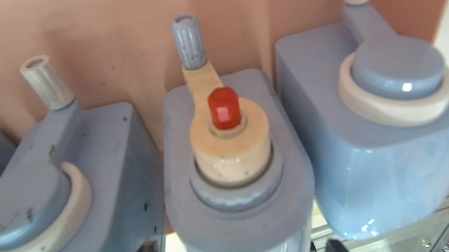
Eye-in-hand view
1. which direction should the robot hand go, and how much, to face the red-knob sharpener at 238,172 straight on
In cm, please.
0.2 cm left and 3.4 cm up
